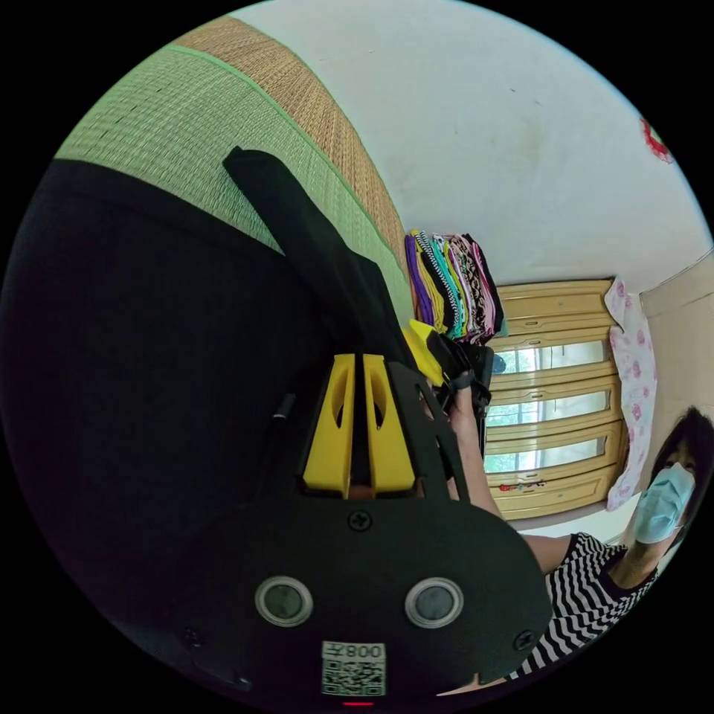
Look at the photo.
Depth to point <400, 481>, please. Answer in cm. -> 6.2cm
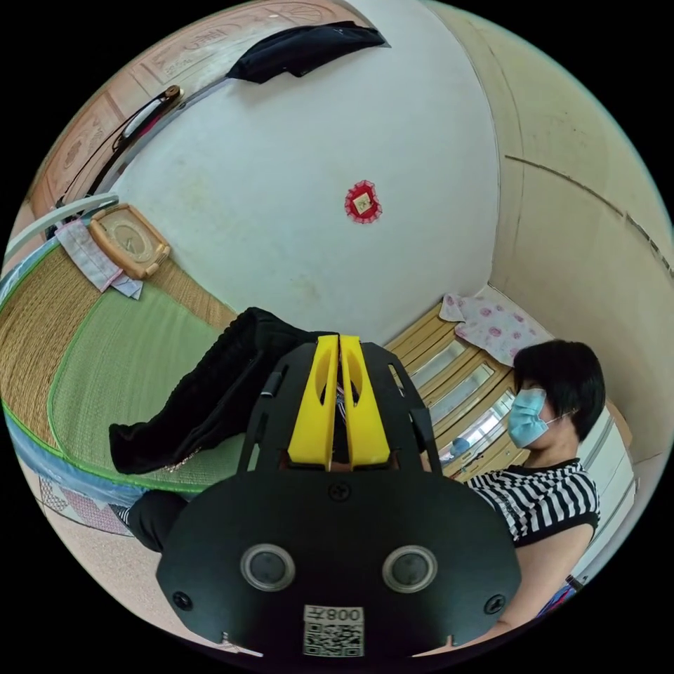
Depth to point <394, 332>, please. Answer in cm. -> 273.3cm
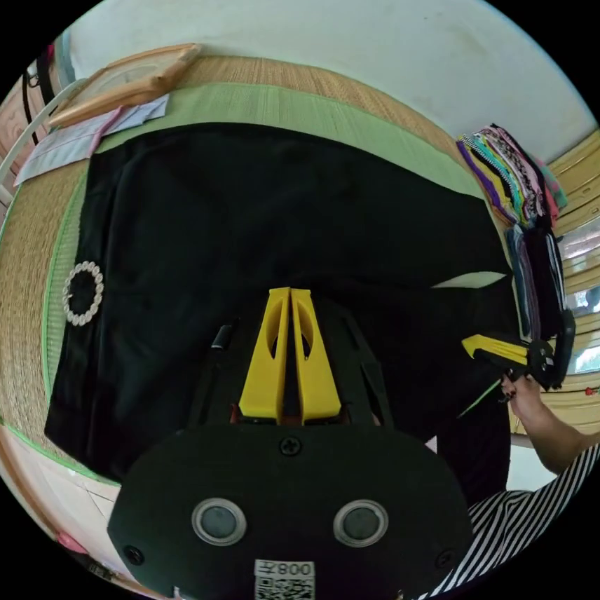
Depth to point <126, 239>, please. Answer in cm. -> 20.4cm
